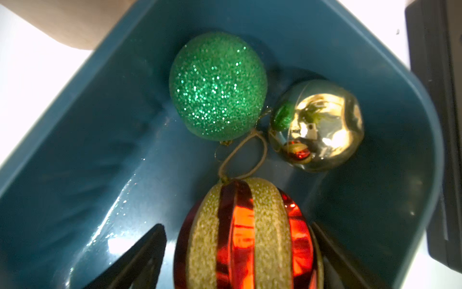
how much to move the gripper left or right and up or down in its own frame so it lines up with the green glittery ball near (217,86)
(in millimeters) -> left: 10 millimeters; up: 74 millimeters
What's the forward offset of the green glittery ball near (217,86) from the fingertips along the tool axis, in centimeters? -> 3.0 centimeters
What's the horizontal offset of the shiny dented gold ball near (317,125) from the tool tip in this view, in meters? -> right: 0.051 meters
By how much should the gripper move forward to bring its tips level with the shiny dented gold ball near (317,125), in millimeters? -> 32 millimeters
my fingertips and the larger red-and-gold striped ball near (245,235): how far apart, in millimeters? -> 28 millimeters
